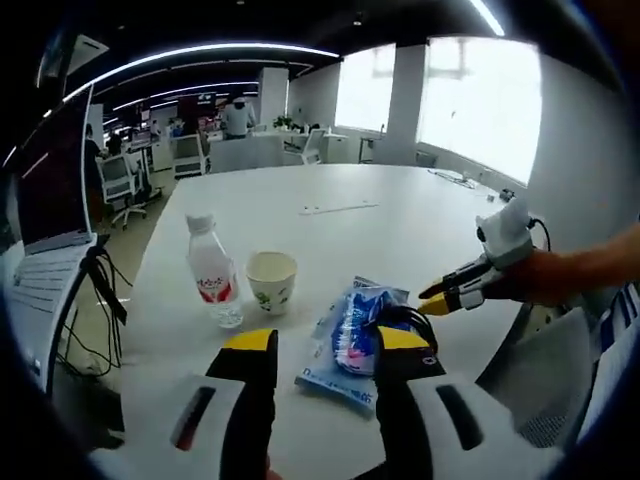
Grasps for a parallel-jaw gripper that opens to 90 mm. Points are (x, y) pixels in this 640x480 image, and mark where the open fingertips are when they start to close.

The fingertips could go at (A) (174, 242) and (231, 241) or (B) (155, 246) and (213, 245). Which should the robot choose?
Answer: A

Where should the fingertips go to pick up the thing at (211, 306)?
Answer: [[174, 246], [232, 238]]

